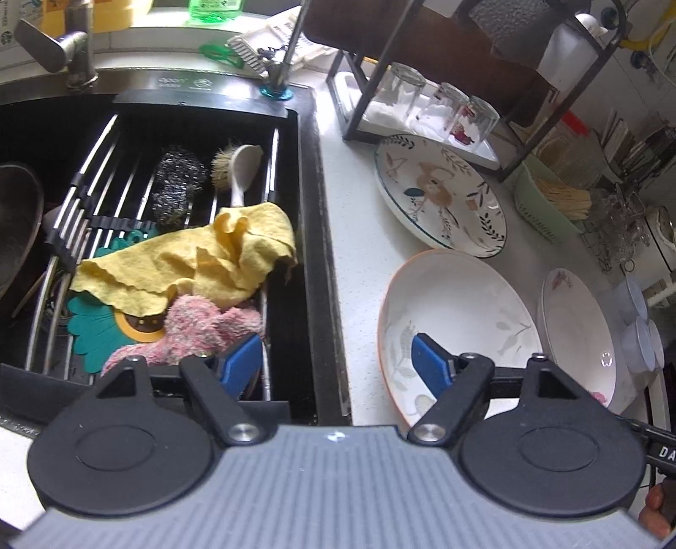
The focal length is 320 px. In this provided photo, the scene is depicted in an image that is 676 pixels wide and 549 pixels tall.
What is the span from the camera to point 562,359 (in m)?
0.304

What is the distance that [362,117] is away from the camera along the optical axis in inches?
13.17

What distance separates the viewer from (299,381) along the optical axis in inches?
8.54

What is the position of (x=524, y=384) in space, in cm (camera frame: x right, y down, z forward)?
(5.3, 3.4, 7.4)

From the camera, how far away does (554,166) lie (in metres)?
0.474

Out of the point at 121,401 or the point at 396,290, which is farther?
the point at 396,290

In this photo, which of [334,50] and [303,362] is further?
[334,50]

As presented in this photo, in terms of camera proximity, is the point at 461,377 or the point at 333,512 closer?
the point at 333,512

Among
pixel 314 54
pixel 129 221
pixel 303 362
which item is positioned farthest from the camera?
pixel 314 54

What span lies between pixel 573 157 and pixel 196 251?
0.602 meters

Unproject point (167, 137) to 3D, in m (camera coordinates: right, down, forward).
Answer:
(-0.213, -0.159, 0.331)

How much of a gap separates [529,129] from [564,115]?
0.338ft

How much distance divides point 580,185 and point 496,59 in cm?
29.3

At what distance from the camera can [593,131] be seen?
1.669ft

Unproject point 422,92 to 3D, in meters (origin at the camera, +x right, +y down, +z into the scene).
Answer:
(0.117, -0.238, 0.381)

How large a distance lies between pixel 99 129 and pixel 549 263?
635 millimetres

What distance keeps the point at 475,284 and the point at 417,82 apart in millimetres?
271

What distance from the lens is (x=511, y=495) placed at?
0.121 ft

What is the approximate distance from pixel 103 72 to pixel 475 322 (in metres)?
0.576

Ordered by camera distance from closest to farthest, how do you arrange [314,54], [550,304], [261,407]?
[261,407] → [550,304] → [314,54]

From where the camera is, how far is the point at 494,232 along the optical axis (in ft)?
1.144

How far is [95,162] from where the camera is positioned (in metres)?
0.262

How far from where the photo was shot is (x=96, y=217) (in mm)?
281
